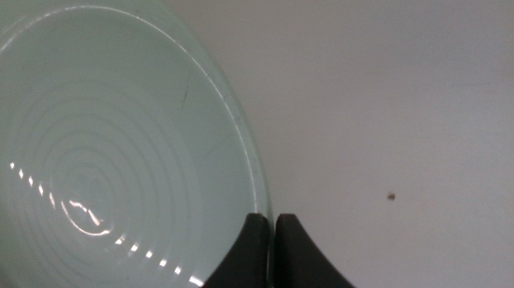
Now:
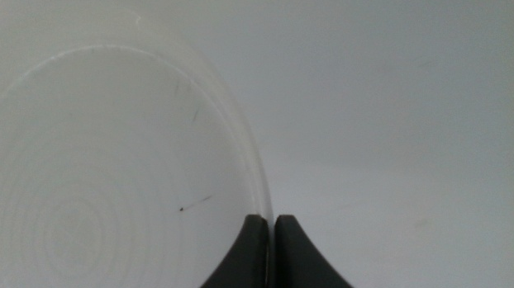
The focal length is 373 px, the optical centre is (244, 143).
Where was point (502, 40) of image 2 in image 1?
out of view
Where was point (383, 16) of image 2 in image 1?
out of view
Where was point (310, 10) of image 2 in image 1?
out of view
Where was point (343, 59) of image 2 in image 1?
out of view
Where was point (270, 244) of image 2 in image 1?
on the gripper
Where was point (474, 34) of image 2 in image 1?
out of view
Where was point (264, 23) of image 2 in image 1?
out of view
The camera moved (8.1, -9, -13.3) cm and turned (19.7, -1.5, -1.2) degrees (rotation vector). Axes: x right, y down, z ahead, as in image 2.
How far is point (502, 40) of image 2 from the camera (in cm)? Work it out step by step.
Same point in image 1: out of view, so can't triangulate
Estimated depth: about 28.5 cm
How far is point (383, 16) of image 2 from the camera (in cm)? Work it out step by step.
Same point in image 1: out of view, so can't triangulate
Estimated depth: about 31.6 cm
